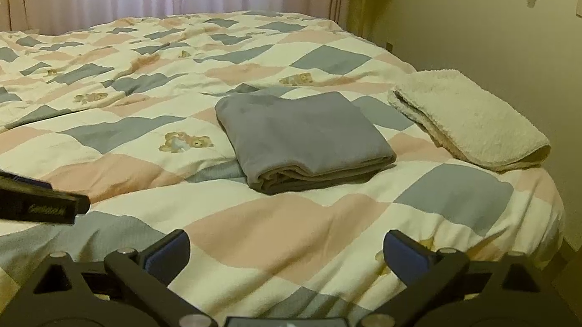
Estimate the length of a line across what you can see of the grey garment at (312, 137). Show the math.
Physical span: about 20.9 cm
Opposite edges: (232, 147), (377, 129)
Apparent span = sqrt((377 - 232)^2 + (147 - 129)^2) = 146 px
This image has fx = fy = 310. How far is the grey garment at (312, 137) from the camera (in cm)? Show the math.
Distance = focal length * physical span / apparent span = 310 * 20.9 / 146 = 44.4 cm
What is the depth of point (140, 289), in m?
0.067
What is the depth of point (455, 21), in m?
1.518
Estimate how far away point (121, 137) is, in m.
0.430
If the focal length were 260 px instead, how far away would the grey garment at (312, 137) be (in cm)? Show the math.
Distance = focal length * physical span / apparent span = 260 * 20.9 / 146 = 37.2 cm
